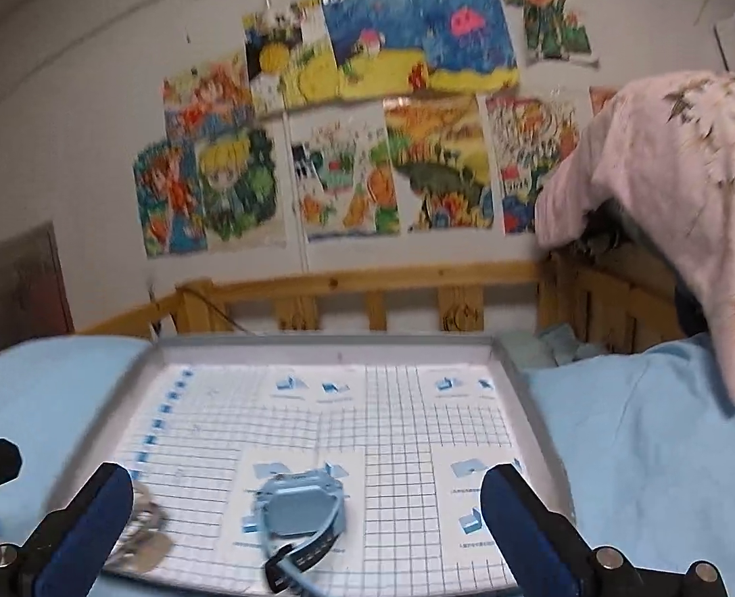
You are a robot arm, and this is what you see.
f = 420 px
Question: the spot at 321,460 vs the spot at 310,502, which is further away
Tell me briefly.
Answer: My answer is the spot at 321,460.

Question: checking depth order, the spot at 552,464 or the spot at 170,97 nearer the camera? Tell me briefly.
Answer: The spot at 552,464 is in front.

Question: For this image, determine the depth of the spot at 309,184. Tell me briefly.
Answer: About 1127 millimetres from the camera.

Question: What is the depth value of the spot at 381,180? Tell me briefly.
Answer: Close to 1098 millimetres.

